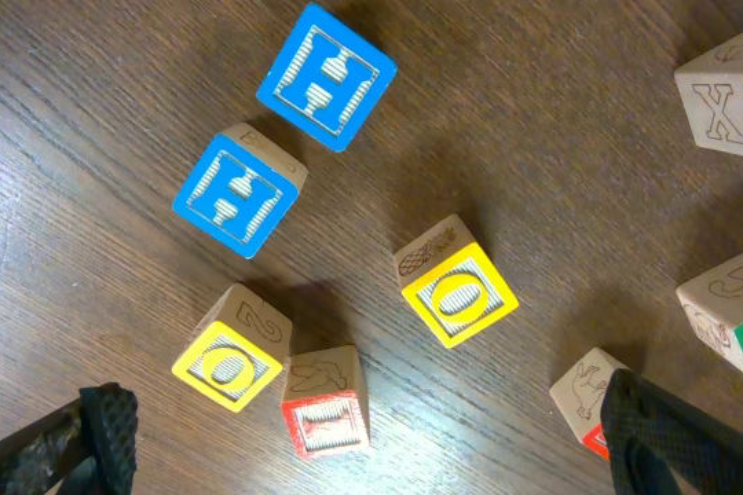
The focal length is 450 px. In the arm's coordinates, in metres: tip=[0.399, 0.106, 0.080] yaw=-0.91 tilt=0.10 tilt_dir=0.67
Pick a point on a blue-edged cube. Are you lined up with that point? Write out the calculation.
Blue-edged cube: at (242, 184)
Going straight down, the gripper lands at: (353, 256)
Error right in the picture ≈ -0.034 m
Error up in the picture ≈ 0.035 m
Picture right, in the arm's axes = (cos(yaw), sin(yaw)) = (cos(-0.91), sin(-0.91)) = (0.614, -0.790)
Picture up, in the arm's axes = (-sin(yaw), cos(yaw)) = (0.790, 0.614)
Move = error right × picture right + error up × picture up = -0.034 × (0.614, -0.790) + 0.035 × (0.790, 0.614) = (0.007, 0.048) m
New position = tip + move = (0.399, 0.106) + (0.007, 0.048) = (0.406, 0.154) m
Distance to move = √(0.007² + 0.048²) = 0.049 m
Lined up (within 0.02 m)? 0.049 ≥ 0.02, so no
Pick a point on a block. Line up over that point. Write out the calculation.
Block: at (332, 73)
Going straight down, the gripper lands at: (353, 256)
Error right in the picture ≈ -0.006 m
Error up in the picture ≈ 0.067 m
Picture right, in the arm's axes = (cos(yaw), sin(yaw)) = (cos(-0.91), sin(-0.91)) = (0.614, -0.790)
Picture up, in the arm's axes = (-sin(yaw), cos(yaw)) = (0.790, 0.614)
Move = error right × picture right + error up × picture up = -0.006 × (0.614, -0.790) + 0.067 × (0.790, 0.614) = (0.049, 0.046) m
New position = tip + move = (0.399, 0.106) + (0.049, 0.046) = (0.448, 0.152) m
Distance to move = √(0.049² + 0.046²) = 0.067 m
Lined up to begin with (within 0.02 m)? 0.067 ≥ 0.02, so no
